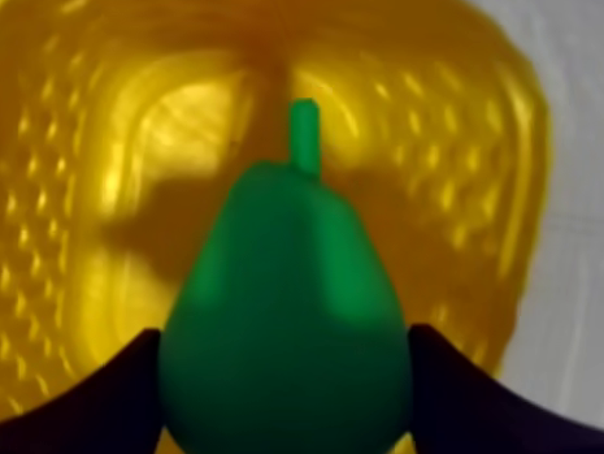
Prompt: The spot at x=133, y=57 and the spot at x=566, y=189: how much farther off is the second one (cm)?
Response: About 6.8 cm

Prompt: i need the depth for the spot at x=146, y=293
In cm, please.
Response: About 21.7 cm

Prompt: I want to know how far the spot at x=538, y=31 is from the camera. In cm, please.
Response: About 23.6 cm

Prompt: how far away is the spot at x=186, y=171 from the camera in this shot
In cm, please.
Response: About 21.4 cm

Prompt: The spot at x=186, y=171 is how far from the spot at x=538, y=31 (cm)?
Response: About 19.6 cm

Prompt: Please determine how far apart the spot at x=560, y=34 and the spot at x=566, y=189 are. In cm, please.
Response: About 8.7 cm

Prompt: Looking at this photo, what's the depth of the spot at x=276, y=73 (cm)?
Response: About 21.0 cm

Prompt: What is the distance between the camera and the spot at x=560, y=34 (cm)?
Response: About 23.8 cm

